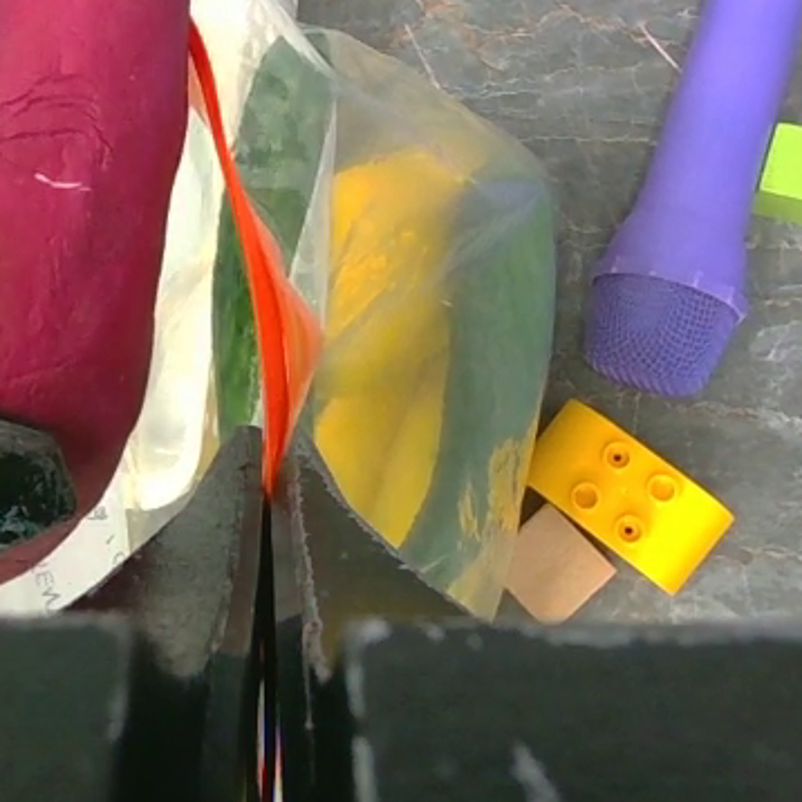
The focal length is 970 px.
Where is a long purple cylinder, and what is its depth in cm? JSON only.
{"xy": [733, 88], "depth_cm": 31.7}
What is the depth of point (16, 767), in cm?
3.1
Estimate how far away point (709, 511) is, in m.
0.297
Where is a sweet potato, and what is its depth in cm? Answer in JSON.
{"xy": [16, 198], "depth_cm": 11.8}
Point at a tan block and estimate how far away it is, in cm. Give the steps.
Pixel: (556, 567)
Opposite edges: (516, 602), (583, 535)
Apparent size = √((583 - 516)² + (602 - 535)²) = 95 px
Real size ≈ 3.0 cm
Distance from the camera = focal length · real size / apparent size = 970 · 3.0 / 95 = 30.6 cm
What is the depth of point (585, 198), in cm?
35.7
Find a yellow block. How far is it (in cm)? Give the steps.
Pixel: (630, 496)
Opposite edges: (593, 537), (655, 454)
Apparent size = √((655 - 593)² + (537 - 454)²) = 104 px
Real size ≈ 3.2 cm
Distance from the camera = focal length · real size / apparent size = 970 · 3.2 / 104 = 29.8 cm
